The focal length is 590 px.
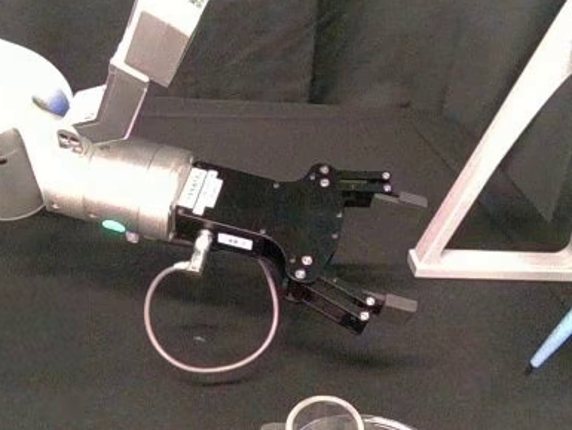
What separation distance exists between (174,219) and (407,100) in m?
0.55

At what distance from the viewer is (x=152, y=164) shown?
341 mm

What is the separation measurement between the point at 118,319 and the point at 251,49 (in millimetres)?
433

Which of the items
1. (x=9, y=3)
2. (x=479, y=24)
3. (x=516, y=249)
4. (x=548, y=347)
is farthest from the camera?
(x=479, y=24)

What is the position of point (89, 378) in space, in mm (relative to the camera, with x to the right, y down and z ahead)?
(-127, 106, 371)

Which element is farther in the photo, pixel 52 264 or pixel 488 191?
pixel 488 191

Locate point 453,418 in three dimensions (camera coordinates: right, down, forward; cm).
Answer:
(11.1, 13.5, 38.1)

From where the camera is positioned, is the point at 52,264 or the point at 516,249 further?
the point at 516,249

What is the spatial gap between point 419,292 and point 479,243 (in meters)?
0.11

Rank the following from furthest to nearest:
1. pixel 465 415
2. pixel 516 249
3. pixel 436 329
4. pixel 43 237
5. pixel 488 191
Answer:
pixel 488 191, pixel 516 249, pixel 43 237, pixel 436 329, pixel 465 415

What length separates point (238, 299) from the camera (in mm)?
448

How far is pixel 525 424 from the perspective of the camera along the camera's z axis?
38.3 cm

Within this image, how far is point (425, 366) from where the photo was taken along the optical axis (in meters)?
0.42

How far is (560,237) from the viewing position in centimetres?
57.6

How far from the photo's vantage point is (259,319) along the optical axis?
1.423 feet

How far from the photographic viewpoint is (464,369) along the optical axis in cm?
41.8

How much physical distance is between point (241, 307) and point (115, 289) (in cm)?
9.8

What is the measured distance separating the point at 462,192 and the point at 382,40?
36.4 cm

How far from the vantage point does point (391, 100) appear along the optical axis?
2.662 ft

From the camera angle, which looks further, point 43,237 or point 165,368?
point 43,237

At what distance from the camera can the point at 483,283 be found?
1.659ft

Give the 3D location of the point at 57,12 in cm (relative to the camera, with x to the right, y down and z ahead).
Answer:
(-27.0, -23.8, 69.8)

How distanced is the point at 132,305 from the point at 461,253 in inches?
11.14
